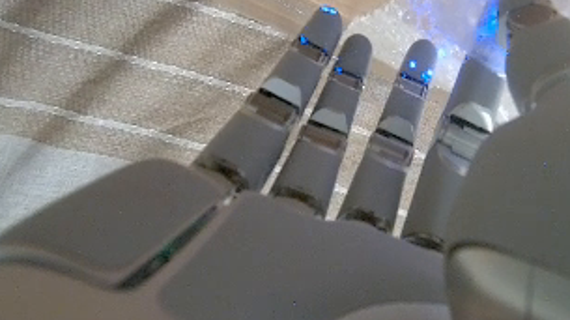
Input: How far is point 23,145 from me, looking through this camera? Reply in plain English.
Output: 804 millimeters.
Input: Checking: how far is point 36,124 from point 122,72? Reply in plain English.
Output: The distance is about 151 millimeters.
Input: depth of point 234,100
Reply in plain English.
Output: Approximately 776 millimeters.
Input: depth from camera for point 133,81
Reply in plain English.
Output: About 779 millimeters.
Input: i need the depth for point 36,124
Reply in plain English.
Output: Approximately 797 millimeters.
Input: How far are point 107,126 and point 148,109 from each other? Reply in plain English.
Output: Around 68 millimeters.
